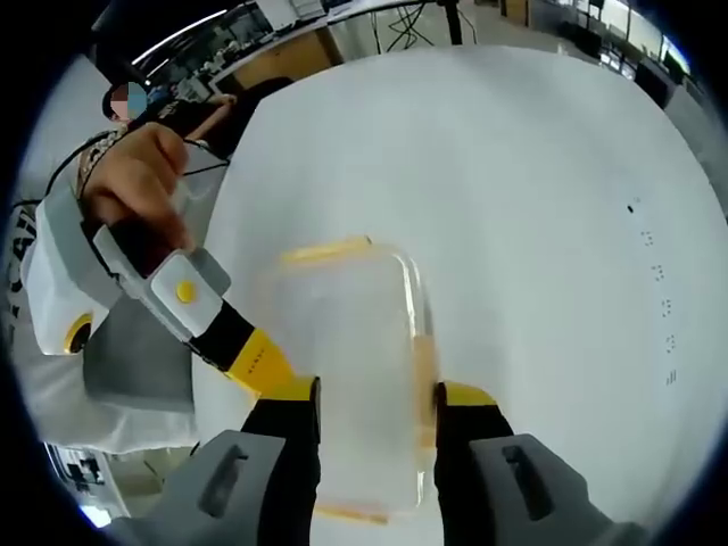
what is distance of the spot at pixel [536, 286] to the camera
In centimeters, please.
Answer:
17.2
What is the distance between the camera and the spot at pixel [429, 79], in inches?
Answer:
11.6
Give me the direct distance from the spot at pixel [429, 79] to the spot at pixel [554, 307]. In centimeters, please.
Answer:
38.7
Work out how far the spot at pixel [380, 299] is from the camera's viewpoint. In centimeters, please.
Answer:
20.7
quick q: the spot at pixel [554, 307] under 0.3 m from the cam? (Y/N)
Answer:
Y.
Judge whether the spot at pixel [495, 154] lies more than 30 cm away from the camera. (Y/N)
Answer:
N.
